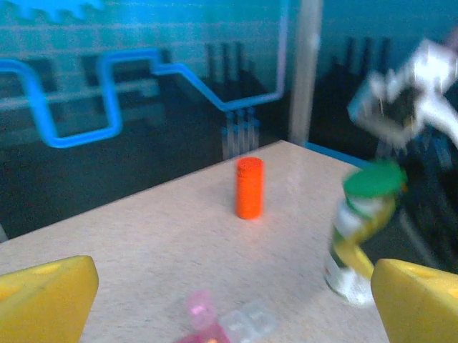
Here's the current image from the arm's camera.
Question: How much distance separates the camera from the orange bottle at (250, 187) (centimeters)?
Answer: 49.4 cm

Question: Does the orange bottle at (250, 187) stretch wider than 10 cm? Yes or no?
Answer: no

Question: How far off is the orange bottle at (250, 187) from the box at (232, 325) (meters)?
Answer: 0.234 m

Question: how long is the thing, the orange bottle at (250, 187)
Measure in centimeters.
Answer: 11.9 cm

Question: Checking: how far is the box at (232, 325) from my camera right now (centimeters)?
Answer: 31.5 cm

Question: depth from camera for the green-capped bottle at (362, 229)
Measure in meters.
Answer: 0.185 m

